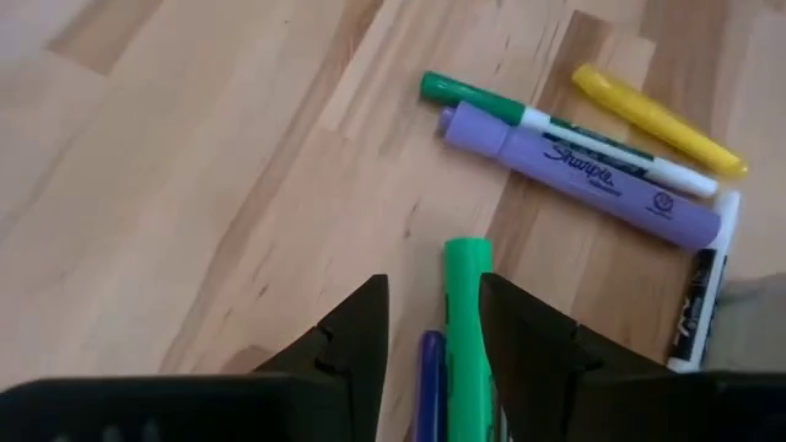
Q: Reading this image like a line of Arabic text, which would you reach first, the green marker at x=467, y=332 or the yellow marker at x=657, y=119?
a: the green marker
b: the yellow marker
A: b
Q: To shrink the gap between the green marker at x=467, y=332 and the yellow marker at x=657, y=119, which way in the picture should the green marker at x=467, y=332 be slid, left or right?
a: right
b: left
A: a
Q: A caption banner slides in from one edge of the photo. From which edge, top or bottom, must it come to cover the yellow marker at x=657, y=119 before the green marker at x=467, y=332?
a: top
b: bottom
A: a
Q: When adding a border on one side to centre the purple marker at x=577, y=174, which side is left without a border, left or right?
a: left
b: right
A: a
